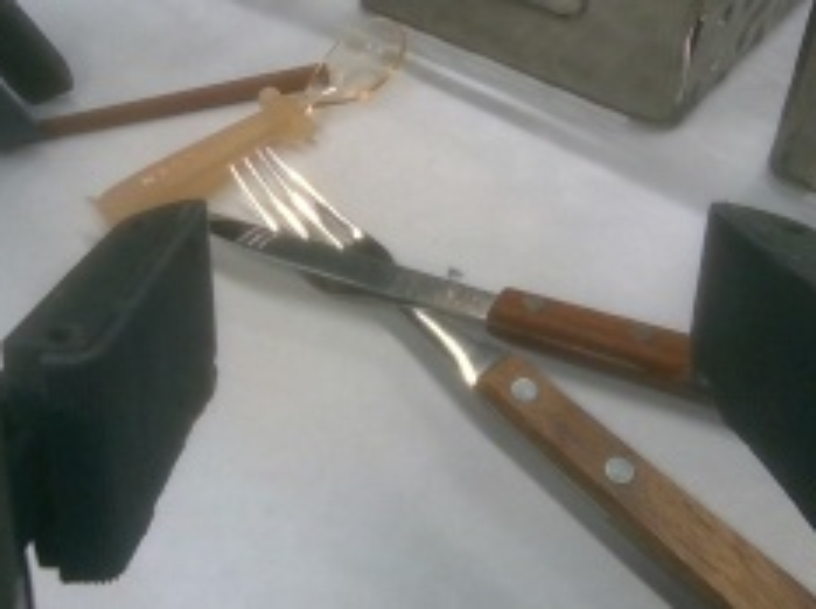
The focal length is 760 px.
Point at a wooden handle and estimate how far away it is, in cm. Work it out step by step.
Pixel: (698, 547)
Edge pixels: (628, 529), (668, 480)
Size in pixels = sqrt((668 - 628)^2 + (529 - 480)^2) = 63 px
Physical size ≈ 1.3 cm
Distance = focal length * physical size / size in pixels = 760 * 1.3 / 63 = 15.7 cm
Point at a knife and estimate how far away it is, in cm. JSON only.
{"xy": [600, 341], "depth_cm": 18.6}
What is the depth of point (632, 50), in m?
0.237
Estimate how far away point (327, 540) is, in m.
0.170
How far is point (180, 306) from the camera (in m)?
0.084
